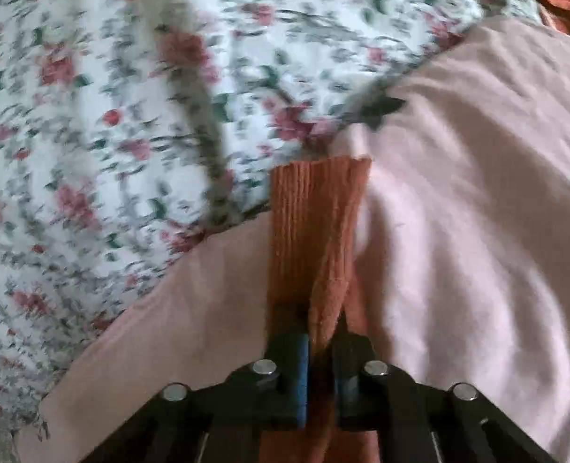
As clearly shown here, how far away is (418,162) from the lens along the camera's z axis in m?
0.147

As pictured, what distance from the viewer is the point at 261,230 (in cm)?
19.3

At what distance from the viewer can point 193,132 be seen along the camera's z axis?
7.13 inches

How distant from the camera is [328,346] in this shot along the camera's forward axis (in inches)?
3.90

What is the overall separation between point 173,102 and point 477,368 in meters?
0.229

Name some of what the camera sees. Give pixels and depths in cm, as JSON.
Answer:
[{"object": "pink sheet", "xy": [507, 219], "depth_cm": 11.3}, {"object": "floral bedspread", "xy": [109, 93], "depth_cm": 15.3}]

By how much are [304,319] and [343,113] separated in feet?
0.482

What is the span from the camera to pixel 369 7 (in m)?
0.155

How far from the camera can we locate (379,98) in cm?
18.0

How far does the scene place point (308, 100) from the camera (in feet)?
0.605

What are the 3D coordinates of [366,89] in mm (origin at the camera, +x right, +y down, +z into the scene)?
(57, -103, 185)

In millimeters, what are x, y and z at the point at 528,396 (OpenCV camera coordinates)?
(107, 75, 78)

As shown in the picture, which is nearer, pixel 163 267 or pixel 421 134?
pixel 421 134

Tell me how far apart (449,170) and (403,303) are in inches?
3.02

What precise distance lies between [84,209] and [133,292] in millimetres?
90

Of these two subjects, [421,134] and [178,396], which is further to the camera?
[421,134]

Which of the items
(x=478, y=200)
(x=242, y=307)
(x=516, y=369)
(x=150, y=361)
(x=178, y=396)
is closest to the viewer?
(x=178, y=396)

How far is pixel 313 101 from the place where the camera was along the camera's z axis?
0.608 ft
